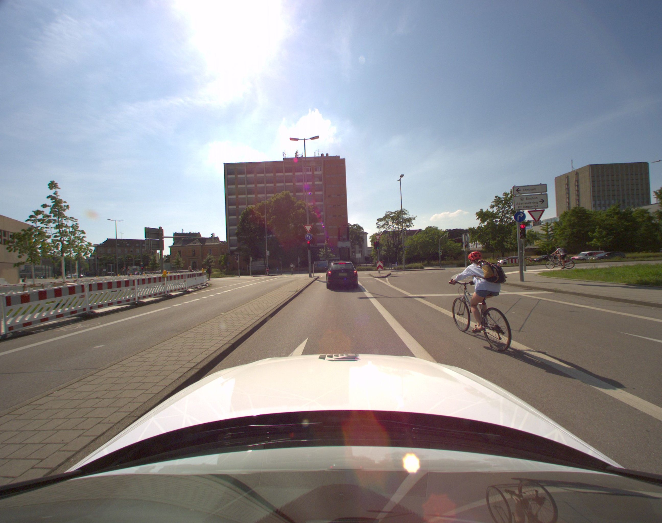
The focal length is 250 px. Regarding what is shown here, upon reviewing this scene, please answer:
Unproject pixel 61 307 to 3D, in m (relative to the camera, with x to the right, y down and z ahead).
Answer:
(-12.72, 2.16, 11.50)

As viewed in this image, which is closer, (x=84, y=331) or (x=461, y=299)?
(x=461, y=299)

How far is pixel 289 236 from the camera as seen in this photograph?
5878cm

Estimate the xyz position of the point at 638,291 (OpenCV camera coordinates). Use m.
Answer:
(10.64, 1.10, 8.69)

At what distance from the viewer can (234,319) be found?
19.8 ft

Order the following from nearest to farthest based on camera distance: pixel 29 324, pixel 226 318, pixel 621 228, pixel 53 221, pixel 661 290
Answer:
pixel 226 318 < pixel 29 324 < pixel 661 290 < pixel 53 221 < pixel 621 228

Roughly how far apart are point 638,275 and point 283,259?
181ft

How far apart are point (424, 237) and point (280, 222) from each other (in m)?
32.3

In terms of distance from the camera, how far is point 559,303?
25.9ft

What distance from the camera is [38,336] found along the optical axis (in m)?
6.01

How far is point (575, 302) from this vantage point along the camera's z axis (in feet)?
26.2

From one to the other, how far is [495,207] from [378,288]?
2211 inches

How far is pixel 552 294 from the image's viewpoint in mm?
9793

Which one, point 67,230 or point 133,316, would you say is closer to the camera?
point 133,316

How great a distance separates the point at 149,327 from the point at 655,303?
1397cm

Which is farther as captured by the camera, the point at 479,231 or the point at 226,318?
the point at 479,231

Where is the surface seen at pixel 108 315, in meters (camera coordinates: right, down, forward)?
(-7.85, 1.88, 8.55)

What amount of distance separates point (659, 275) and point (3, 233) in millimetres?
49636

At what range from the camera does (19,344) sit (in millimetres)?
5506

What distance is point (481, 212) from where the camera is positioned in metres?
53.2

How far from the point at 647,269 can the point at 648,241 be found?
6148 cm

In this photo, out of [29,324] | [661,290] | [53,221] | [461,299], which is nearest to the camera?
[461,299]

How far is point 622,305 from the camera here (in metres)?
7.32
